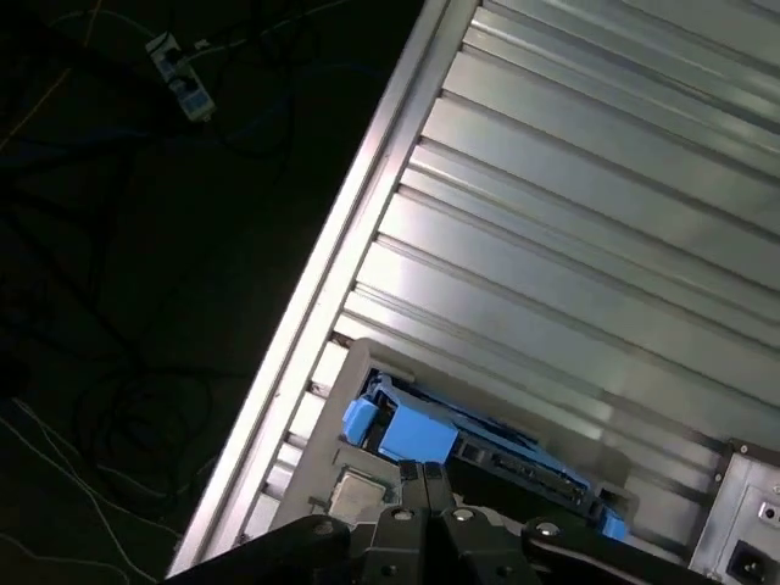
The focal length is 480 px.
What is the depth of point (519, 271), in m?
0.354
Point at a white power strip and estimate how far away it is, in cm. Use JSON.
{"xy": [196, 102], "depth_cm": 119.0}
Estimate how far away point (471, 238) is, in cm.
35.5
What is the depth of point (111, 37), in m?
1.196
